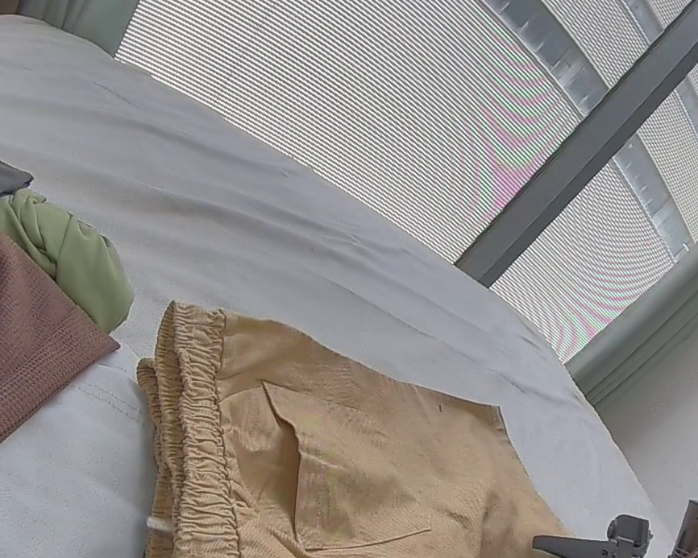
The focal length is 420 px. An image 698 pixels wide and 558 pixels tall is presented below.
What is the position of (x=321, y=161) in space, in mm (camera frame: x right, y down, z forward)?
(-80, -362, 1300)

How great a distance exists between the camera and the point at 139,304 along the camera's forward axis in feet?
1.008

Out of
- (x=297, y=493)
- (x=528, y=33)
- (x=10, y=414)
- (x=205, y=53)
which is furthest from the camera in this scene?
(x=528, y=33)

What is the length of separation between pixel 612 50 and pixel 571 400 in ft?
3.941

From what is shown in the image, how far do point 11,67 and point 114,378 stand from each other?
24.77 inches

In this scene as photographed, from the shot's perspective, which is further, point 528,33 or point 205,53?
point 528,33

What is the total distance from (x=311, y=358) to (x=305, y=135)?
1055 mm

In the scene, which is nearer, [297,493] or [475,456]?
[297,493]

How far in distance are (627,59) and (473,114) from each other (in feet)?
2.114

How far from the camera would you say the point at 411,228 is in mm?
1481

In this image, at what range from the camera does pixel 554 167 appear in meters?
1.433

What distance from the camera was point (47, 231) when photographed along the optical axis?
236 mm

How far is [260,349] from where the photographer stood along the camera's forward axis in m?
0.261

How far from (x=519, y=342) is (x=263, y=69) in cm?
103.4

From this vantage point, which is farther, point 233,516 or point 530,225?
point 530,225

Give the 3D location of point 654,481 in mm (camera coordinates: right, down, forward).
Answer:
(1449, 855, 1520)

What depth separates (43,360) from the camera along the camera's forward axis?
0.176 meters

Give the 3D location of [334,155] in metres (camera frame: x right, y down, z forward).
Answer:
(-0.044, -0.379, 1.300)

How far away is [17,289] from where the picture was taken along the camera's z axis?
0.624 feet

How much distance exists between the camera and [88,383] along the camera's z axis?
0.191 metres

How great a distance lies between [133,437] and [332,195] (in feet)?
3.023

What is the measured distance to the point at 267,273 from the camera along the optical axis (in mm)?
477

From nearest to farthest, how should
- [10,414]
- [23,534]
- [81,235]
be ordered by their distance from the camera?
[23,534]
[10,414]
[81,235]
